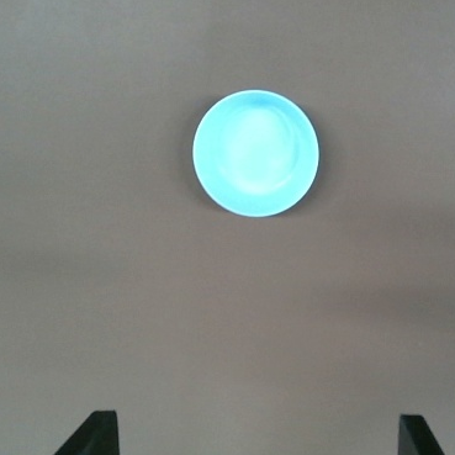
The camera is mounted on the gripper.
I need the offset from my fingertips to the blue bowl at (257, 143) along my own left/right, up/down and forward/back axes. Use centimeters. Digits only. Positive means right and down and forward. (-2.4, -13.2, 35.2)
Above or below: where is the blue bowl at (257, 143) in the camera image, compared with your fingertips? above
